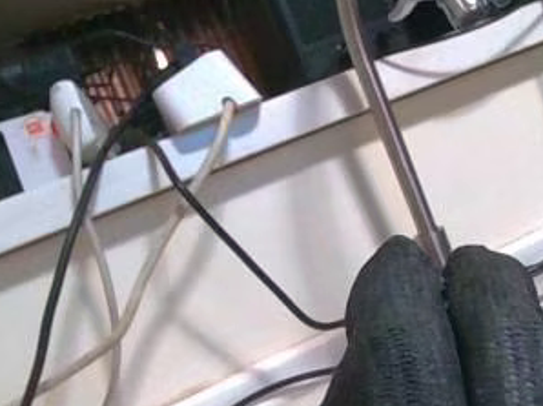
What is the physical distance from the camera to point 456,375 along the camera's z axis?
6.7cm

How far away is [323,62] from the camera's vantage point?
710mm

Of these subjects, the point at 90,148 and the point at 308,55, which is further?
the point at 308,55

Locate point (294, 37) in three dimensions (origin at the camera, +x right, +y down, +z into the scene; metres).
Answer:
(0.024, -0.158, 0.712)

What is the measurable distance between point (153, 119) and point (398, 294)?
1.759 feet

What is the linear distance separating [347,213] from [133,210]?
7.04 inches

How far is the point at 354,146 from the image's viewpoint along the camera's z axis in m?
0.646

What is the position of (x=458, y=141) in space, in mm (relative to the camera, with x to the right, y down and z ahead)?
(174, -57, 665)

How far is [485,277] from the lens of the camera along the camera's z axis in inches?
3.27

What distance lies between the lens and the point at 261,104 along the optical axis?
60.2cm

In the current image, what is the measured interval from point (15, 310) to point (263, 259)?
0.195 m

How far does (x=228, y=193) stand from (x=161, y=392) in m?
0.173

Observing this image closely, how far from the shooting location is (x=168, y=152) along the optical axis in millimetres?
587

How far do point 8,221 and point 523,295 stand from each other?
21.26 inches

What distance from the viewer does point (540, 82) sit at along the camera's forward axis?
679 mm

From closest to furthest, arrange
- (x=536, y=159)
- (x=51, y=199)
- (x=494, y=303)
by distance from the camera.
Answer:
(x=494, y=303)
(x=51, y=199)
(x=536, y=159)

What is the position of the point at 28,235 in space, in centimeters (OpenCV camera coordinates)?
(-17.7, 2.5, 57.4)

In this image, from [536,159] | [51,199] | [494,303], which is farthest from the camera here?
[536,159]

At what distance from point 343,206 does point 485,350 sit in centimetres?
57.7

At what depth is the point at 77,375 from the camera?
598 millimetres

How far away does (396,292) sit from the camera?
0.081 metres

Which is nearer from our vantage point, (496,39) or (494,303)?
(494,303)
